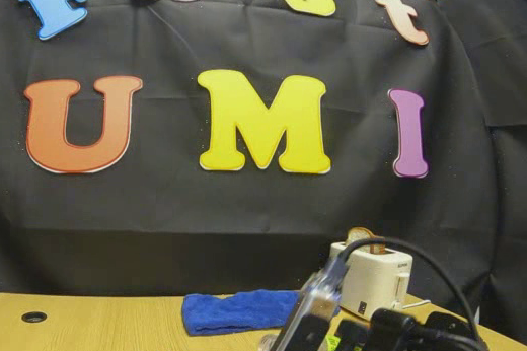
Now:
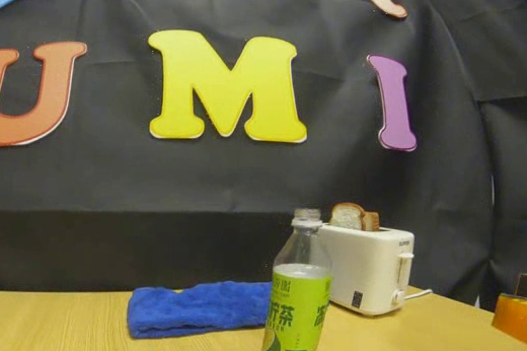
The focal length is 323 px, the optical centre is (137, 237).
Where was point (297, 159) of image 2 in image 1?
[322, 188]
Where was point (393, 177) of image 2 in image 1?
[406, 200]
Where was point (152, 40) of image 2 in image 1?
[200, 79]
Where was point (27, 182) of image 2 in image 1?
[96, 205]
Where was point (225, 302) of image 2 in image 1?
[258, 308]
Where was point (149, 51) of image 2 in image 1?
[198, 89]
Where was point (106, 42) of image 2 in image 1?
[159, 77]
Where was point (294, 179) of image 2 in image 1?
[319, 205]
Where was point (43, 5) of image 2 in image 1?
[95, 34]
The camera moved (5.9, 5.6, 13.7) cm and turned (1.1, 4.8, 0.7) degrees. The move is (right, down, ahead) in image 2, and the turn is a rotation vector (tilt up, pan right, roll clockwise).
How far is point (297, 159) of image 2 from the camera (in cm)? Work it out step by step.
Same point in image 1: (322, 188)
Lens distortion: too large to triangulate
Estimated depth ≈ 60.9 cm
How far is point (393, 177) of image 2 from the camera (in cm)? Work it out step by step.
Same point in image 1: (406, 200)
Lens distortion: too large to triangulate
Estimated depth ≈ 59.5 cm
